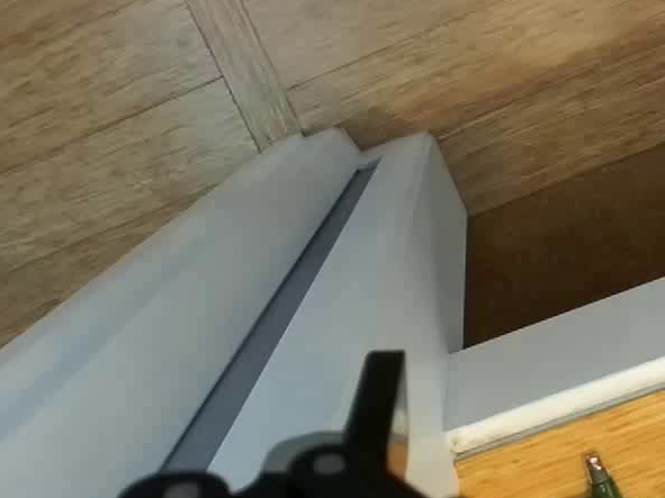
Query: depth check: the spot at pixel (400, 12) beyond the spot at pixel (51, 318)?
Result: Yes
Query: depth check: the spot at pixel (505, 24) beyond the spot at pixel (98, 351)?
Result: Yes
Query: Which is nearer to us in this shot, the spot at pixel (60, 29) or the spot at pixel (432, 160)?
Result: spot at pixel (432, 160)
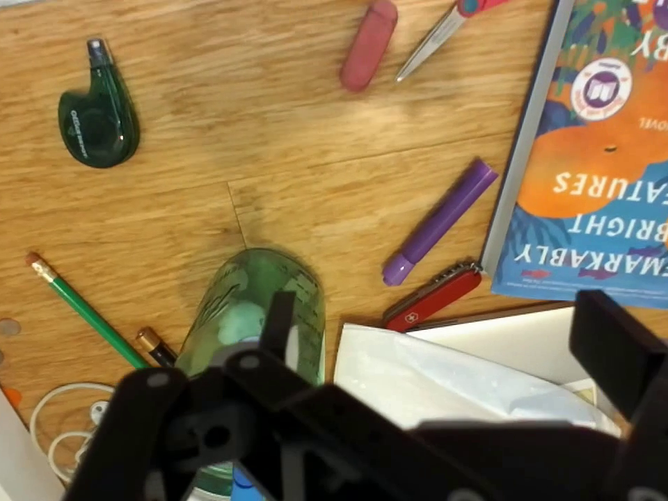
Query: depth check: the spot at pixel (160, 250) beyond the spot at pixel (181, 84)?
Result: Yes
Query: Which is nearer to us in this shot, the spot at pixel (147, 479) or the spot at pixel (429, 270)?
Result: spot at pixel (147, 479)
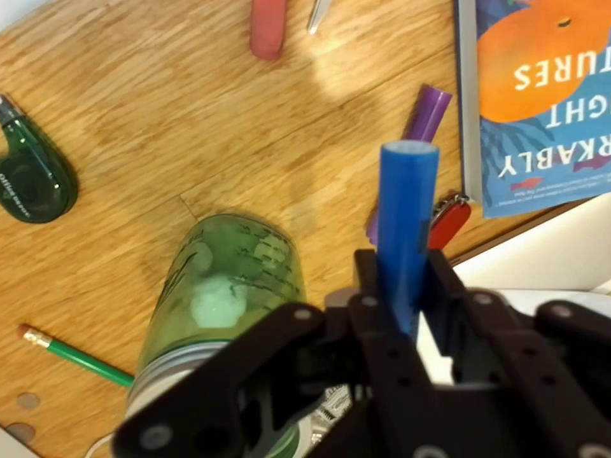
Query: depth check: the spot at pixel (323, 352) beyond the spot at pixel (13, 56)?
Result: No
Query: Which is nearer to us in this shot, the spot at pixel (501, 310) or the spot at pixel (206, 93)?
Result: spot at pixel (501, 310)
